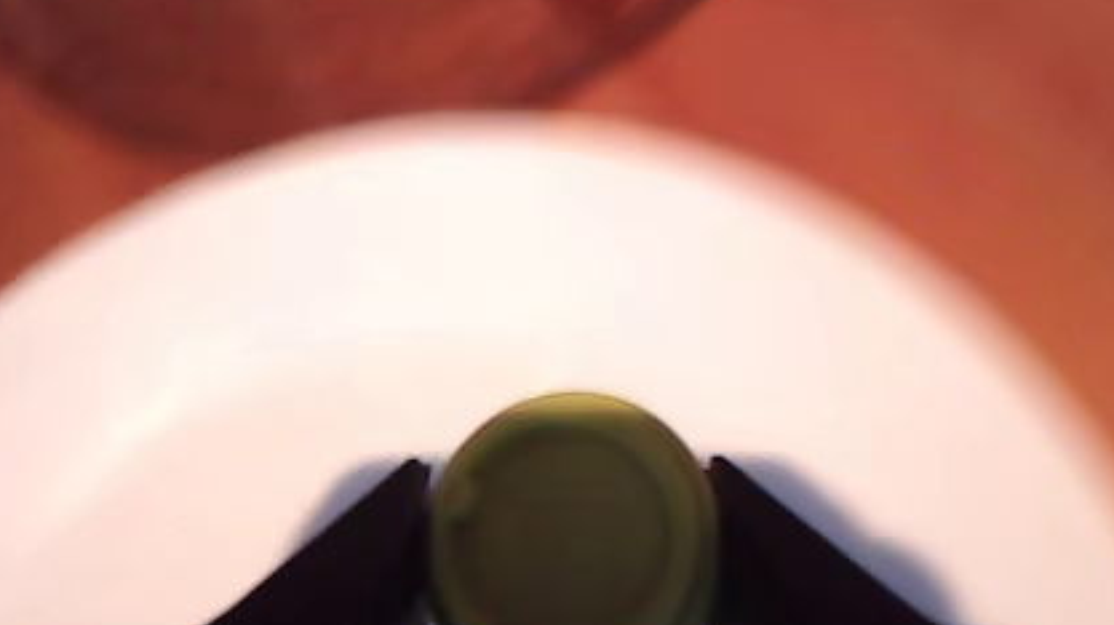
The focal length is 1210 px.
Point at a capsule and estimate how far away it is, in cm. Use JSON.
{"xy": [573, 546], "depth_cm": 11.7}
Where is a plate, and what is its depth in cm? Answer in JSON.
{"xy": [209, 396], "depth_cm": 19.2}
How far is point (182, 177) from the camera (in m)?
0.227
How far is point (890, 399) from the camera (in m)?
0.174
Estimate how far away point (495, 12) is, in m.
0.237
